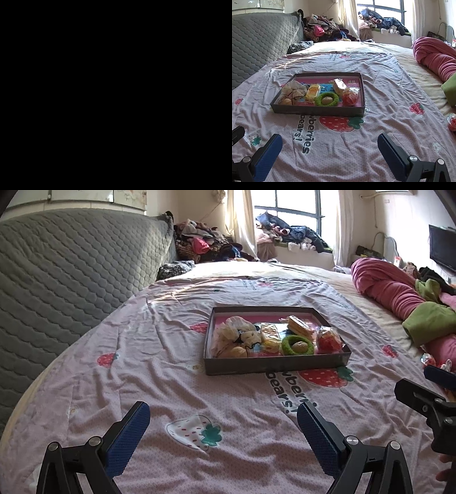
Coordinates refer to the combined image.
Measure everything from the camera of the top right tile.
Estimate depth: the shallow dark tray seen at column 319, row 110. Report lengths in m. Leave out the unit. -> 0.315
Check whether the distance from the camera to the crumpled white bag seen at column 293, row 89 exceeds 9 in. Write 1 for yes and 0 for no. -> 1
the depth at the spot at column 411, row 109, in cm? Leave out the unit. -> 32.6
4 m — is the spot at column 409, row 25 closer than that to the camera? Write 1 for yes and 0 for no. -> 1
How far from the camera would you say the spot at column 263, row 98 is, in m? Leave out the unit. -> 0.390
